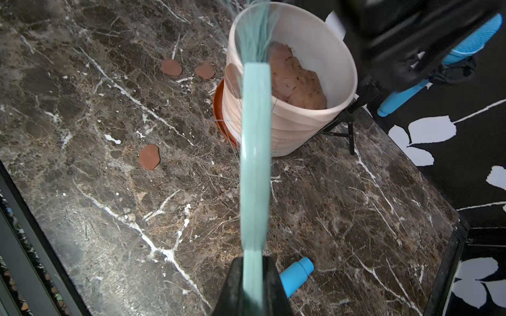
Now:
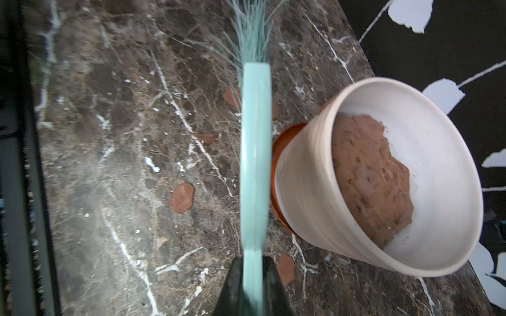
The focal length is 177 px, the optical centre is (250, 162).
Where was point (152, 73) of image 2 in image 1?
[87, 65]
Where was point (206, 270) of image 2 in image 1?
[189, 205]
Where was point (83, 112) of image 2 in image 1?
[30, 113]
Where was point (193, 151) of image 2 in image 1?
[147, 119]
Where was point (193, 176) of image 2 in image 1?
[154, 138]
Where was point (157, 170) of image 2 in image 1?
[119, 142]
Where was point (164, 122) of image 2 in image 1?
[112, 103]
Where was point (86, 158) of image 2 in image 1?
[46, 150]
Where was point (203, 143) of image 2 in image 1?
[154, 110]
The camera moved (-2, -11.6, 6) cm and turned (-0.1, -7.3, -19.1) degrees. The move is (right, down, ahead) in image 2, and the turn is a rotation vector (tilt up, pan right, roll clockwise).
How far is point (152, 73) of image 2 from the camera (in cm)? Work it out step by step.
Match in image 1: (87, 65)
Lens distortion: small, but non-square pixels can throw off triangulation
Depth by eye ≈ 32.8 cm
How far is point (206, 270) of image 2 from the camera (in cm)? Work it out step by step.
Match in image 1: (189, 205)
Lens distortion: small, but non-square pixels can throw off triangulation
Depth by eye ≈ 27.1 cm
